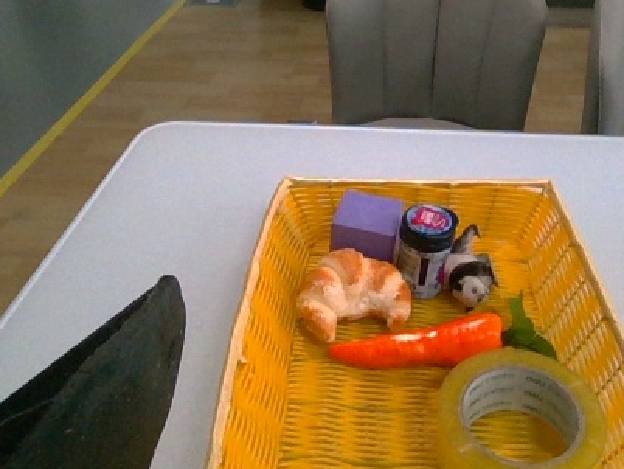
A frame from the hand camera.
Per the end effector's camera, does it need to go up or down to point at the yellow tray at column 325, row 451? -> Down
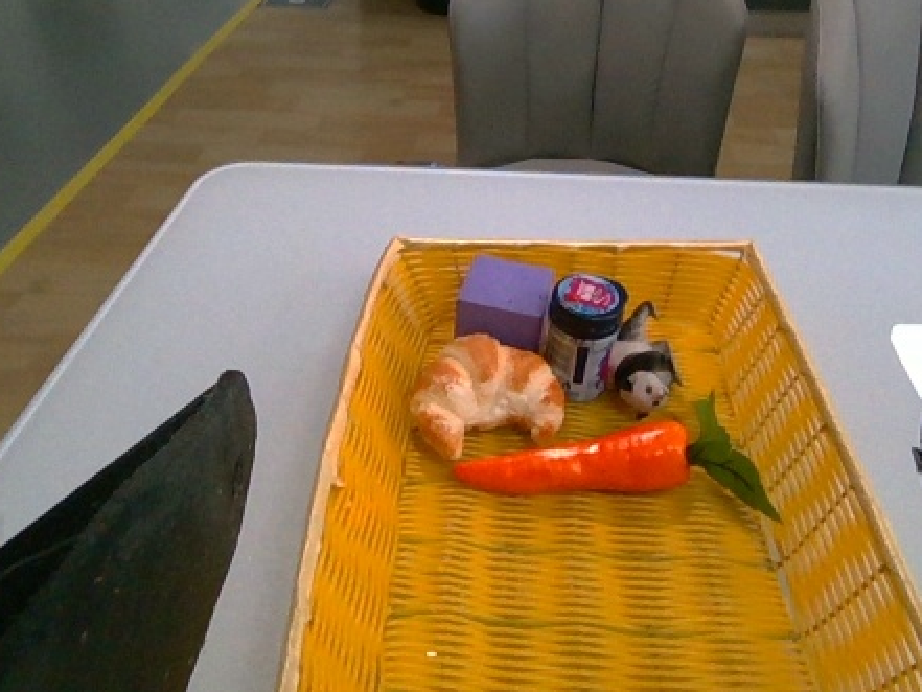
Per the end effector's camera, does it need to go up or down to point at the yellow tray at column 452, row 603? -> Down
